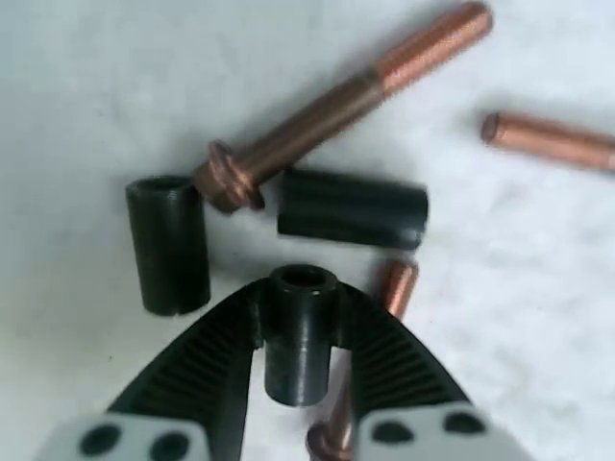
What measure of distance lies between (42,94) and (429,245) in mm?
117

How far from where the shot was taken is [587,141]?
10.6 centimetres

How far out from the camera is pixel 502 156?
116 millimetres

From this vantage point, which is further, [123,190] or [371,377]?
[123,190]

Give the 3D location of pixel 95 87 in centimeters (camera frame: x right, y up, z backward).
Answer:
(-5.7, 3.7, -12.0)

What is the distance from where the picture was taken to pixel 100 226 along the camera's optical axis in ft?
0.436

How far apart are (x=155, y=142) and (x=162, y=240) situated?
1.21 inches

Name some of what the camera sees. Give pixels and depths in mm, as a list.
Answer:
- black sleeve (300, 336): 112 mm

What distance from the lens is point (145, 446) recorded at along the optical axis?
0.071 meters

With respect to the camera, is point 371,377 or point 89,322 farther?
point 89,322

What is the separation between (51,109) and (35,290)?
59 mm

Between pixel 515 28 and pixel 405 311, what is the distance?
0.082 m

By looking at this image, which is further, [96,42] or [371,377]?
[96,42]

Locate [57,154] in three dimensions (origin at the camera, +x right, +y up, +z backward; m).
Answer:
(-0.071, 0.020, -0.127)

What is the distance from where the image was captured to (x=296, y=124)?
107 millimetres

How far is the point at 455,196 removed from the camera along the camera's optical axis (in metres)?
0.122

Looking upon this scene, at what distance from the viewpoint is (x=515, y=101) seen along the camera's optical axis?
0.111 metres

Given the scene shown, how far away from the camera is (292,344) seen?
0.372ft
